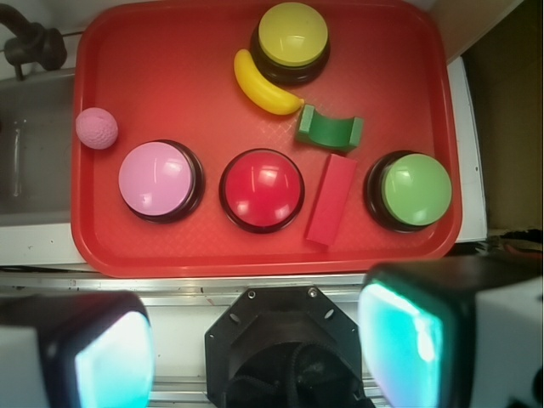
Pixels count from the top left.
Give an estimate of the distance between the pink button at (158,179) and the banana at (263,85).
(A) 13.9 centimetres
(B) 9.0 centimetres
A
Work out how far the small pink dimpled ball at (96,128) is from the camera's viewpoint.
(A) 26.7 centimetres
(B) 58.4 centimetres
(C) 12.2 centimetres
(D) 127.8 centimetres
A
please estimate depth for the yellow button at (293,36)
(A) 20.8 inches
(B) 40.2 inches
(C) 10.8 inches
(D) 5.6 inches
C
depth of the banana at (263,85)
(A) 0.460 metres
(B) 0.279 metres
B
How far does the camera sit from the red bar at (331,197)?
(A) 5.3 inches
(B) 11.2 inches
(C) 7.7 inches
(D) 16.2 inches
B
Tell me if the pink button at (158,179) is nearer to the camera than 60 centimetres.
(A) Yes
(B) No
A
